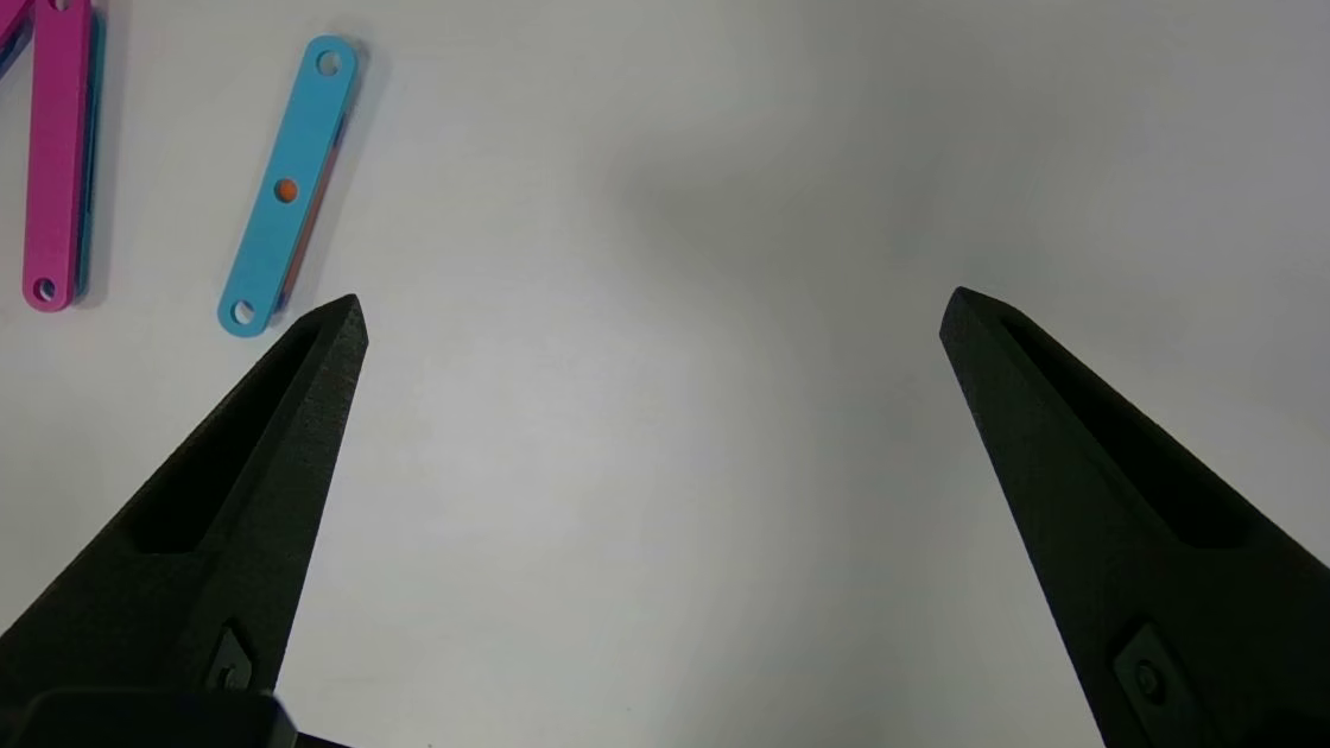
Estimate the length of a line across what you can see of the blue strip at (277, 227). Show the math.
True span ≈ 11.8 cm
Edges: (241, 335), (341, 38)
Span in pixels = √((341 − 241)² + (335 − 38)²) = 313 px
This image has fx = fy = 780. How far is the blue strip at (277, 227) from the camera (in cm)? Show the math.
Depth = focal length × true span / span in pixels = 780 × 11.8 / 313 = 29.4 cm
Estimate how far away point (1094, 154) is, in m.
0.281
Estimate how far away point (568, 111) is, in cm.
29.3
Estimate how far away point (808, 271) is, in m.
0.293
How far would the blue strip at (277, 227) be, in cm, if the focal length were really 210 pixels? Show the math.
Depth = focal length × true span / span in pixels = 210 × 11.8 / 313 = 7.9 cm
